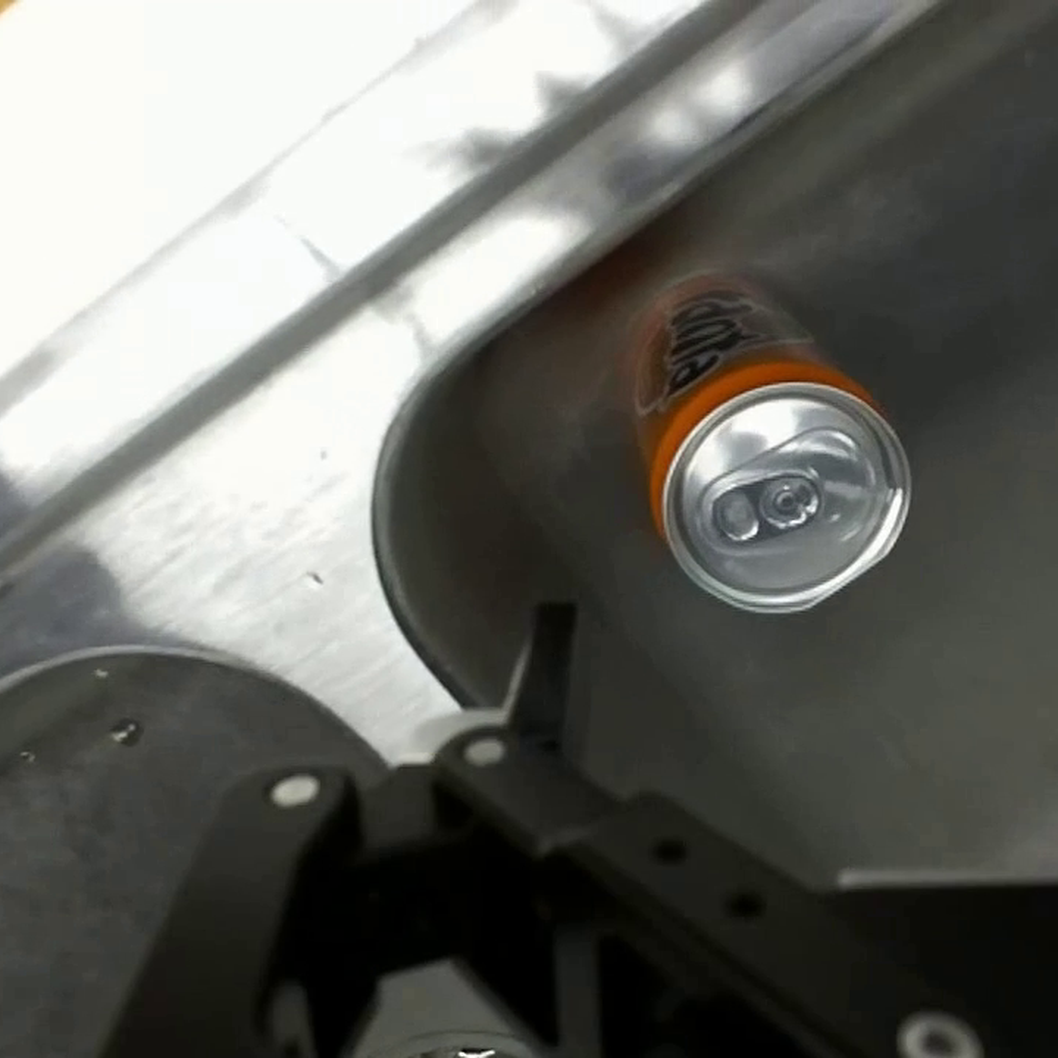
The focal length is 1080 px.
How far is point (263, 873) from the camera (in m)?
0.097
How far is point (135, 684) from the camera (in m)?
0.355
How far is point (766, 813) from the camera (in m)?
0.391
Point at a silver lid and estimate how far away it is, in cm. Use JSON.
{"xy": [788, 475], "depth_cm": 22.8}
